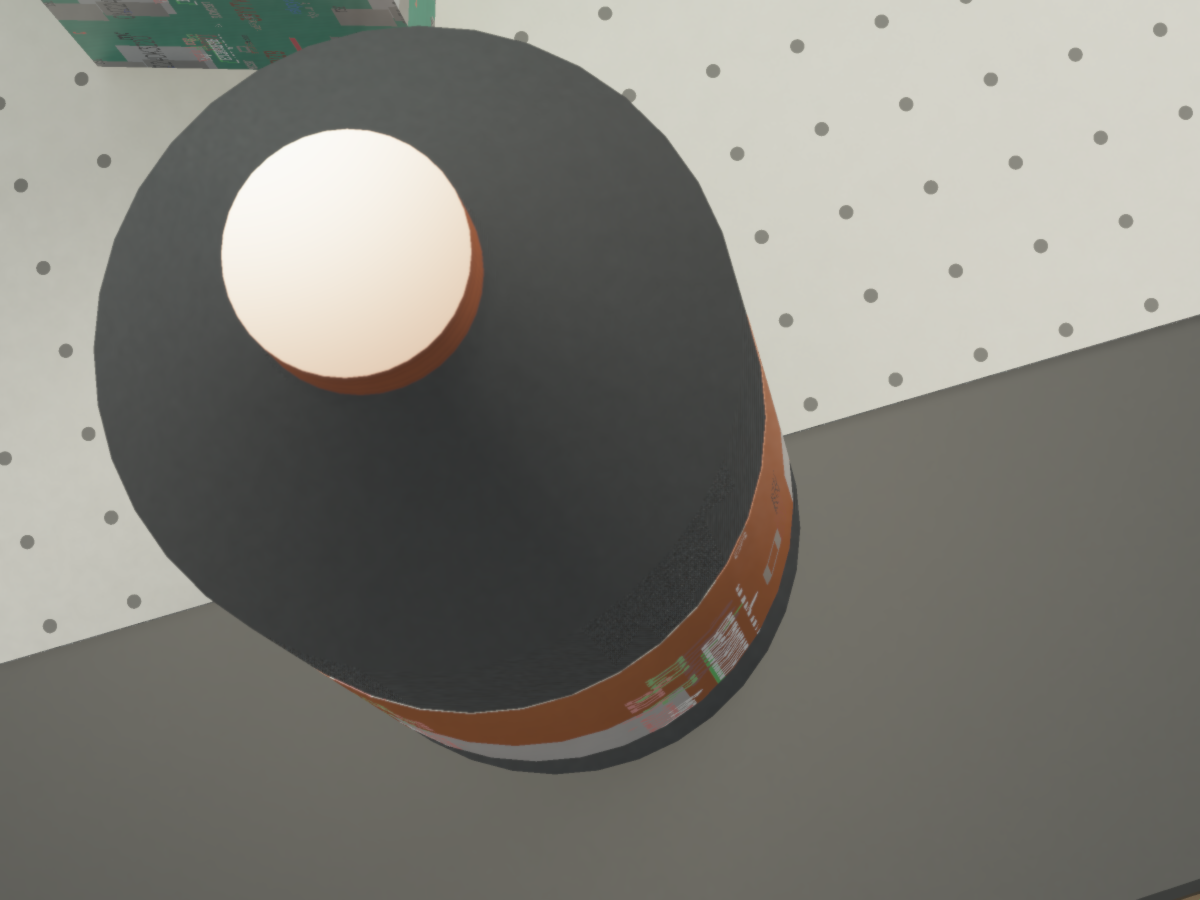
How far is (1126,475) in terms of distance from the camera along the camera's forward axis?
36.06 inches

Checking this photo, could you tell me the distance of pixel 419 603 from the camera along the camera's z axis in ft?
2.20

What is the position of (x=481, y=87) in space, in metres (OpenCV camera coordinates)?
(-0.016, -0.048, 0.673)

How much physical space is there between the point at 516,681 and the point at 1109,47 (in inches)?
9.92

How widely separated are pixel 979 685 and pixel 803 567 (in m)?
0.04

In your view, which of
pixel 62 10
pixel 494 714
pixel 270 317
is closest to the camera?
pixel 270 317

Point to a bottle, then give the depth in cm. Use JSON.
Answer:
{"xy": [454, 396], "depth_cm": 63.8}

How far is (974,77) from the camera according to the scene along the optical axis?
0.93m

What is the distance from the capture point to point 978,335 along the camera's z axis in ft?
3.02

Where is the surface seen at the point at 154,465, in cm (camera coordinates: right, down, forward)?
(-5.9, 0.2, 67.9)

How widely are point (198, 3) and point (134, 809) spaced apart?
149 millimetres

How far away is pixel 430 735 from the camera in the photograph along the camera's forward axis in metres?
0.85

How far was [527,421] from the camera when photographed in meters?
0.65

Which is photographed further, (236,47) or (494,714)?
(236,47)

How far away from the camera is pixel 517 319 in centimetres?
64.0

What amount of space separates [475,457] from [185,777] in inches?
11.24

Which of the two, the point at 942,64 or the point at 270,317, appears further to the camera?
the point at 942,64

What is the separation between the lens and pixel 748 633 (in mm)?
860
